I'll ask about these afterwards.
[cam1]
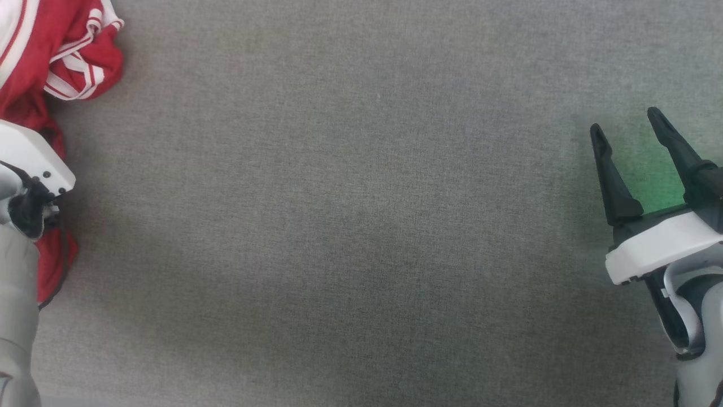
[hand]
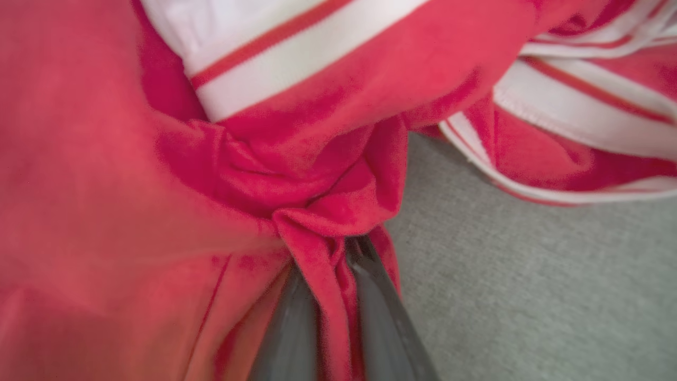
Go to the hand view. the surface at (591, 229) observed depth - 94 mm
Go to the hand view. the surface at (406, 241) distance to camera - 97 mm
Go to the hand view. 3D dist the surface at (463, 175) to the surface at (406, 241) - 35 mm
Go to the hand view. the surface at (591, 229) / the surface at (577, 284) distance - 22 mm
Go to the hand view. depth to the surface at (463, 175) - 102 mm
